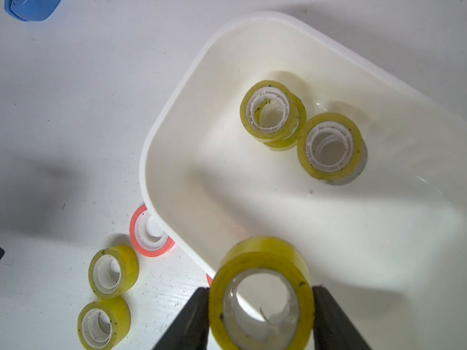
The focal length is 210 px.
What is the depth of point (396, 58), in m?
0.194
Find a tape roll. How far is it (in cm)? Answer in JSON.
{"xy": [268, 343], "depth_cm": 8.7}
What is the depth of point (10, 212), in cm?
26.7
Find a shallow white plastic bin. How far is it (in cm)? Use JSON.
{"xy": [426, 243], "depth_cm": 17.9}
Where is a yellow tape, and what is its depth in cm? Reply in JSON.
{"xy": [109, 284], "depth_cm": 22.6}
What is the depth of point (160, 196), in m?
0.166
